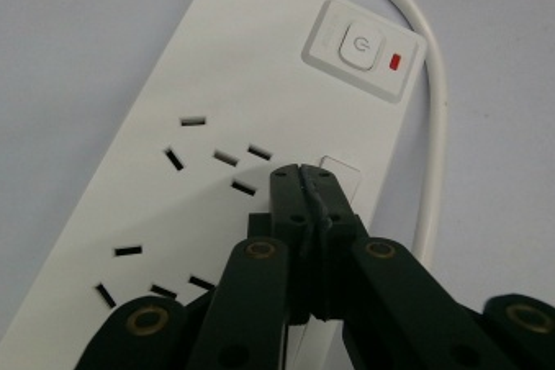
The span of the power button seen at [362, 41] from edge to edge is 12 mm.
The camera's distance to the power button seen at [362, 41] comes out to 127 mm.
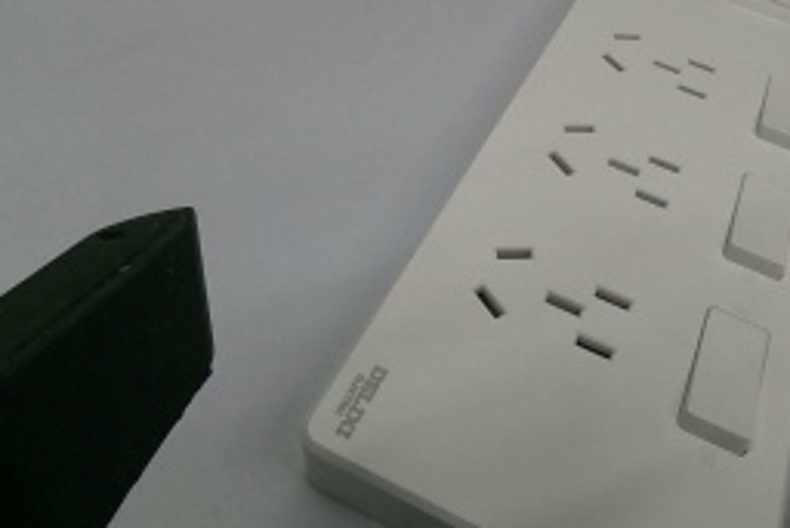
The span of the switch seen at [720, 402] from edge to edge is 14 mm.
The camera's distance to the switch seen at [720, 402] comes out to 132 mm.
